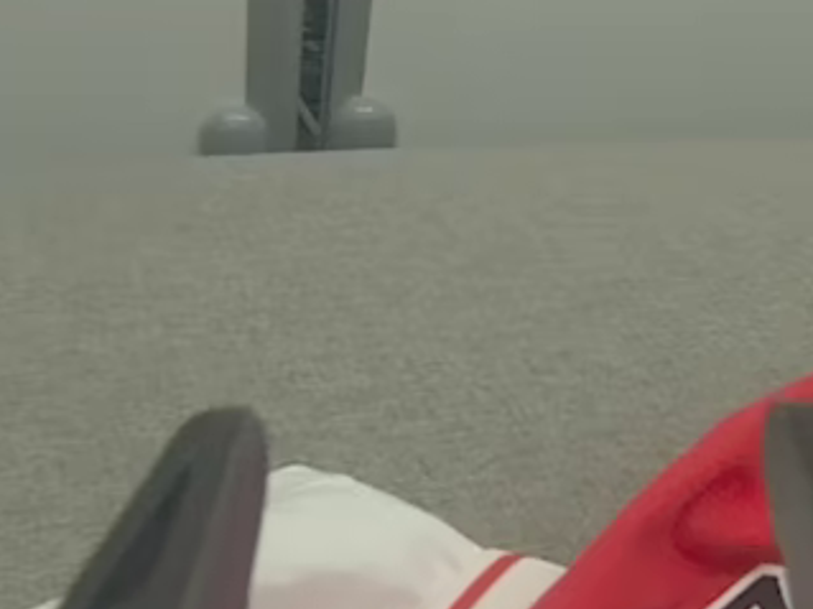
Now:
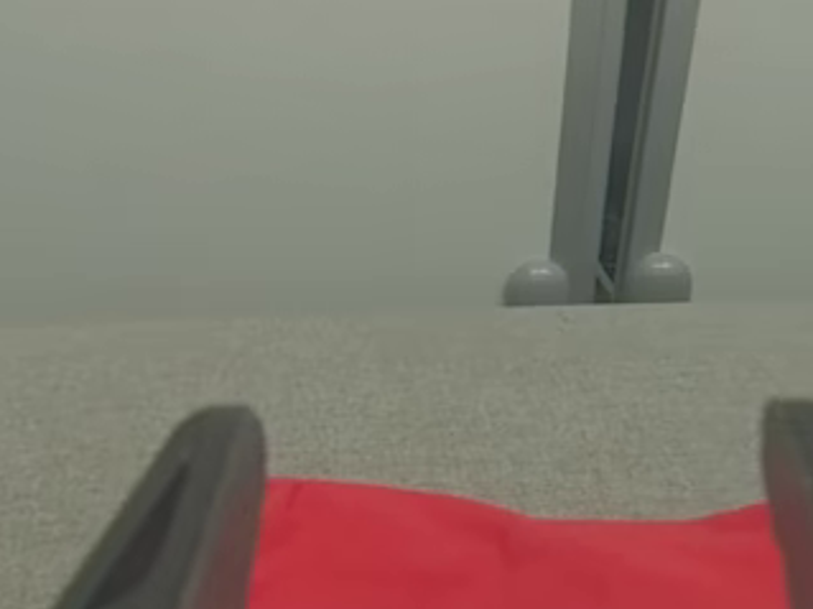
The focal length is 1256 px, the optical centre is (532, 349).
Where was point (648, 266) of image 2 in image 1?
[351, 109]
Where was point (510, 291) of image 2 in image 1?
[207, 139]
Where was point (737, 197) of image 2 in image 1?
[440, 36]
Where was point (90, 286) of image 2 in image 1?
out of view
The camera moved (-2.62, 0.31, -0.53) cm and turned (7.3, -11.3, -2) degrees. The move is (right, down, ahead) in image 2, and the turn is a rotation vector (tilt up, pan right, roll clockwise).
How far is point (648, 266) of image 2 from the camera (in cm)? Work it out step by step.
In image 1: (351, 109)
Lens distortion: small
With the camera's turn undone = (351, 109) rotated by (-7.3, 11.3, 2) degrees = (607, 272)
Disparity in x = 607 - 648 = -41 px
Pixels from centre = 607 - 532 = 75 px
Depth = (focal length × move right - pixels from centre × move ahead) / disparity = (1256 × (-2.62) - 75 × (-0.53)) / (-41) = (-3290.72 - (-39.75)) / (-41) = -3250.97 / (-41) = 79.3 cm
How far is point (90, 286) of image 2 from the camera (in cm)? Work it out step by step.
In image 1: out of view, so can't triangulate
Depth by eye ≈ 72.2 cm
